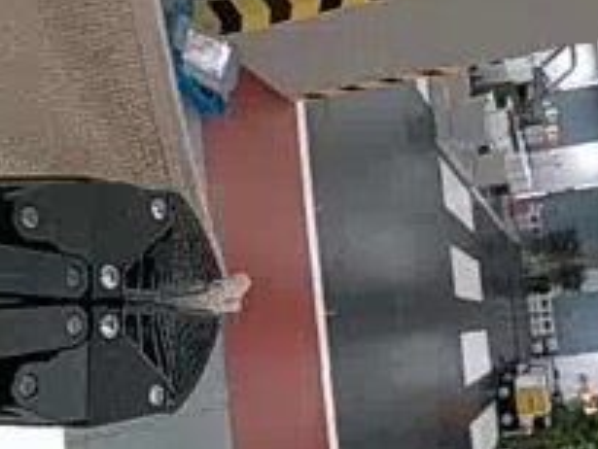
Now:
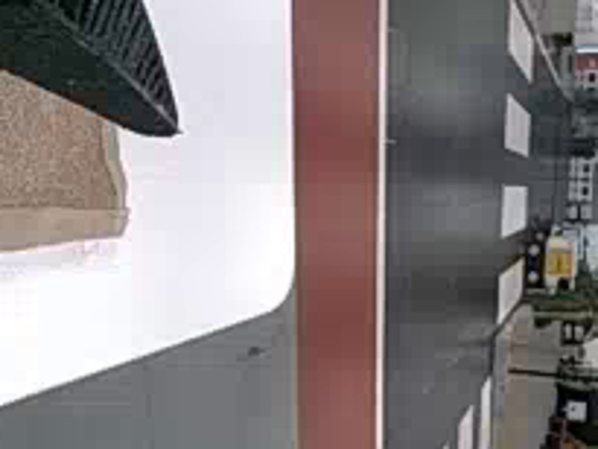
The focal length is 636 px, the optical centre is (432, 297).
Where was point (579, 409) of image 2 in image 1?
out of view
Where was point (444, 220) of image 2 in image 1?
[400, 378]
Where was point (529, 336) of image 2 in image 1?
out of view
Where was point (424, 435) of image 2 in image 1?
out of view
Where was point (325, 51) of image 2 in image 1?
[249, 237]
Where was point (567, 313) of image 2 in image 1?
out of view
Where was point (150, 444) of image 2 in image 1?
out of view
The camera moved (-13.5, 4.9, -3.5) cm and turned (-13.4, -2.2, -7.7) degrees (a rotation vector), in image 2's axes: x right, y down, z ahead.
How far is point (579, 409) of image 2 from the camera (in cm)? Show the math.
Same point in image 1: out of view, so can't triangulate
Depth by eye ≈ 1425.7 cm
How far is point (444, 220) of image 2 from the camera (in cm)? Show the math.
Same point in image 1: (400, 378)
Lens distortion: small
Without the rotation = (400, 378) rotated by (13.4, 2.2, 7.7) degrees = (424, 226)
Shift in x = 424 − 444 = -20 px
Pixels from centre = 424 − 432 = -8 px
Depth = (focal length × move right − pixels from centre × move ahead) ÷ shift = (636 × (-13.5) − (-8) × (-3.5)) ÷ (-20) = (-8586 − 28) ÷ (-20) = -8614 ÷ (-20) = 430.7 cm
